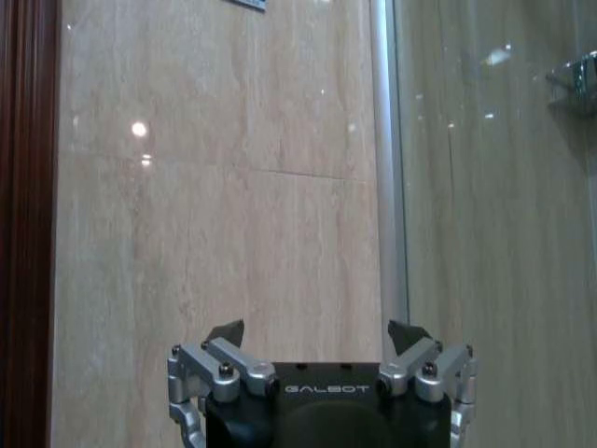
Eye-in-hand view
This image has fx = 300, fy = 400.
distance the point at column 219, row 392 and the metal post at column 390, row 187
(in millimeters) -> 511 mm
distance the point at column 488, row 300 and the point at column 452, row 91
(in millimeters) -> 381 mm
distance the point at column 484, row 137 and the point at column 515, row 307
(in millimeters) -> 332 mm
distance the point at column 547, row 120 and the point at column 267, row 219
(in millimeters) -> 926 mm
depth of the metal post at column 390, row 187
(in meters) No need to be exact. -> 0.57 m
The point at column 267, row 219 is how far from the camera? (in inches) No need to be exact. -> 19 in
